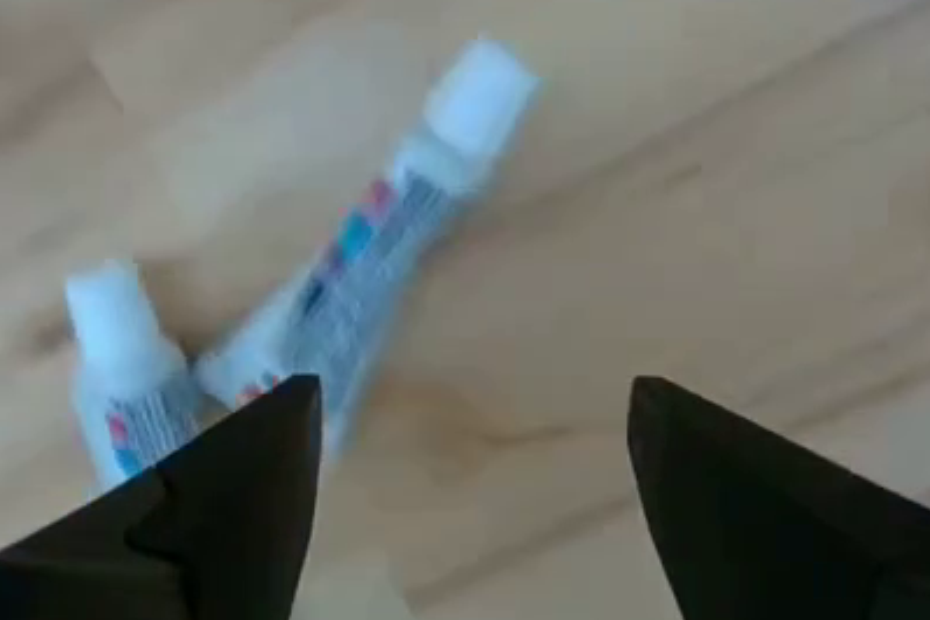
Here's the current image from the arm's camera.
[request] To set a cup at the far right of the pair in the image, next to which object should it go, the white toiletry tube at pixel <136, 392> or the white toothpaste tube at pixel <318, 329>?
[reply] the white toothpaste tube
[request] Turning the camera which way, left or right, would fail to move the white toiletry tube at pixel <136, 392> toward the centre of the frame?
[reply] right
